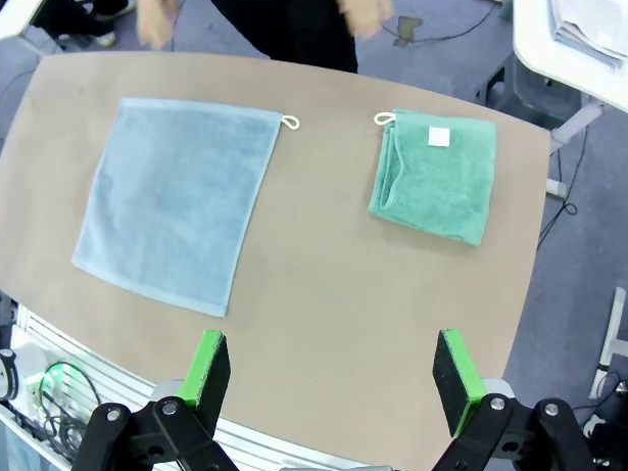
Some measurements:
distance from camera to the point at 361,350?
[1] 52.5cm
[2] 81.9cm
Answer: [1] 52.5cm
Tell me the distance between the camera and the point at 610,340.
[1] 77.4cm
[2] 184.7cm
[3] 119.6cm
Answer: [3] 119.6cm
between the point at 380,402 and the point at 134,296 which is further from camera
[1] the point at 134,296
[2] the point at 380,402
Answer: [1] the point at 134,296
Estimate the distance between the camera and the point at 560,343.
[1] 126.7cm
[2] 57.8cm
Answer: [1] 126.7cm
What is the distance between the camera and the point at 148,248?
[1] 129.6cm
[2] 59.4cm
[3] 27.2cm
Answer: [2] 59.4cm
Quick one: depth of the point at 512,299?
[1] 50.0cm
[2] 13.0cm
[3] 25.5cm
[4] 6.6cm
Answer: [1] 50.0cm
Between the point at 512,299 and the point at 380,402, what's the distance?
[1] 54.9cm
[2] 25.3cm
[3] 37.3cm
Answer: [2] 25.3cm
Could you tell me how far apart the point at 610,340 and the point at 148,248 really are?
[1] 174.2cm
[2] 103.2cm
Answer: [1] 174.2cm
